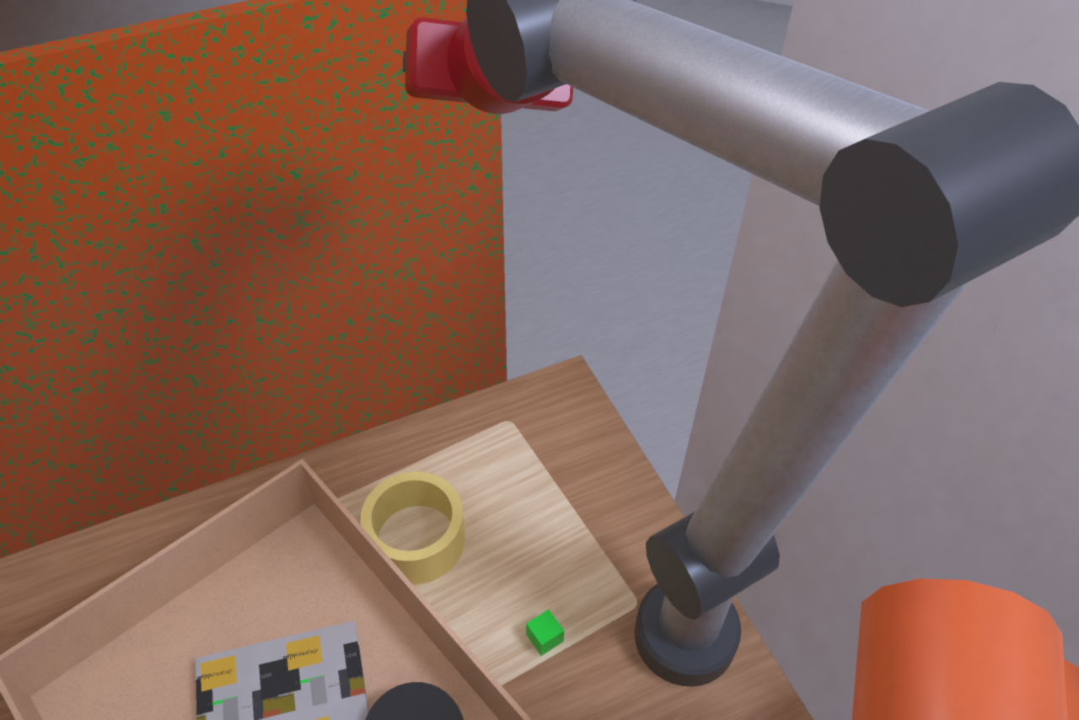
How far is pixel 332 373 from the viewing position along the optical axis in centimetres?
128.7

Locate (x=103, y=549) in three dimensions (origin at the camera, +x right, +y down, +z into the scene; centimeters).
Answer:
(-42.4, 18.4, 90.0)

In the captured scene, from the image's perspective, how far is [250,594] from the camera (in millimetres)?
869

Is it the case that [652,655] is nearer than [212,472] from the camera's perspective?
Yes

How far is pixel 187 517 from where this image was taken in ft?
3.03

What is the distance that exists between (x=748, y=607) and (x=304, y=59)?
0.96 meters

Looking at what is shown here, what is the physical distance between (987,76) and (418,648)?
65.6cm

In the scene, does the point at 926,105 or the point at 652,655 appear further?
the point at 652,655

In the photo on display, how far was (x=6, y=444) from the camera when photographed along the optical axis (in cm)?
112.8

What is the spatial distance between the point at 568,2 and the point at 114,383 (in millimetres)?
852

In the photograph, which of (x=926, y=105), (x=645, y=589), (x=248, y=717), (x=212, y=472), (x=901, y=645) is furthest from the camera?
(x=212, y=472)

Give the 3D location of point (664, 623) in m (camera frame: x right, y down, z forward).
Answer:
(0.108, 0.228, 0.802)

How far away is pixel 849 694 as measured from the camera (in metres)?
1.16

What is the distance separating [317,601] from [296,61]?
0.53 m

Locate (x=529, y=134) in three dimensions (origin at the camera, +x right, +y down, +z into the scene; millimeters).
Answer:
(-26, -613, 2518)

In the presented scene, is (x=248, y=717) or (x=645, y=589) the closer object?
(x=248, y=717)

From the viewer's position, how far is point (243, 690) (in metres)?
0.80

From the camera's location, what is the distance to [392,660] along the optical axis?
83.0cm

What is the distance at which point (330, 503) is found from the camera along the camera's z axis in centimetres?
87.0

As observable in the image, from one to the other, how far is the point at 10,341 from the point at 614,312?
4.329 feet

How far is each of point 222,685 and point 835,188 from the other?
2.224 feet

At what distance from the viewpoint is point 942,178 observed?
1.114 ft

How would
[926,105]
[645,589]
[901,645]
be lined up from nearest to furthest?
1. [901,645]
2. [926,105]
3. [645,589]
